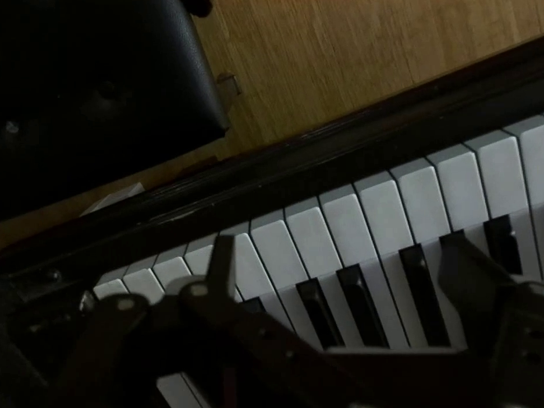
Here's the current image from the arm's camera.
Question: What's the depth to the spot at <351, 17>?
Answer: ~91.6 cm

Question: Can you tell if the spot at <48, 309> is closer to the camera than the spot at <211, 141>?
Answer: yes

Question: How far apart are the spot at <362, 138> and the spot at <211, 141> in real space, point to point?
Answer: ~29.3 cm

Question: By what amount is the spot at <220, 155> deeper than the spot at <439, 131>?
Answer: ~76.0 cm

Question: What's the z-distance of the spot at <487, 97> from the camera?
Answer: ~26.0 cm

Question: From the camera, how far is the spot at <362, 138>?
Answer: ~27.6 cm

